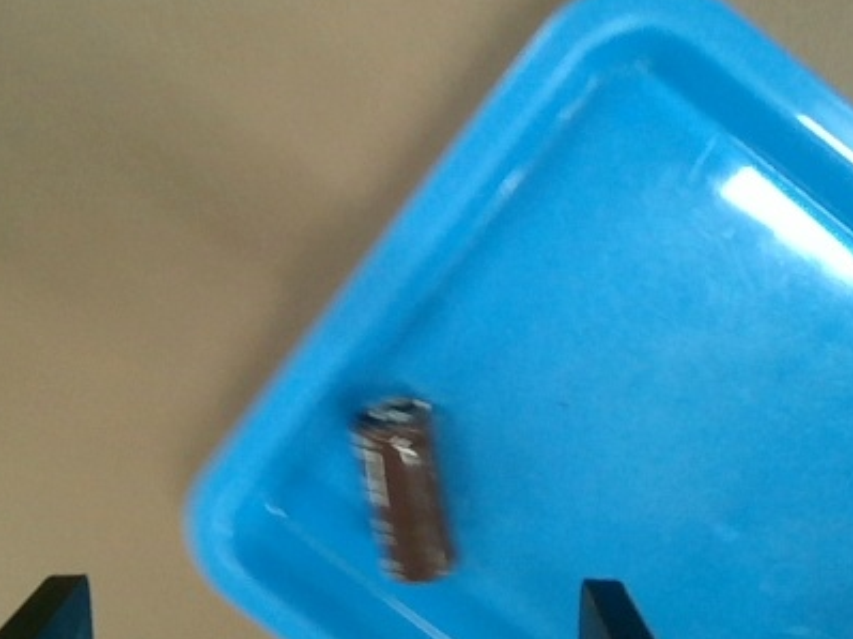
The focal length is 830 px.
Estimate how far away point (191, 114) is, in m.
0.298
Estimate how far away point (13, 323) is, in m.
0.331
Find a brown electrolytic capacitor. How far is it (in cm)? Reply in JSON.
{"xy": [402, 486], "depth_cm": 28.2}
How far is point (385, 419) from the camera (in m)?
0.289
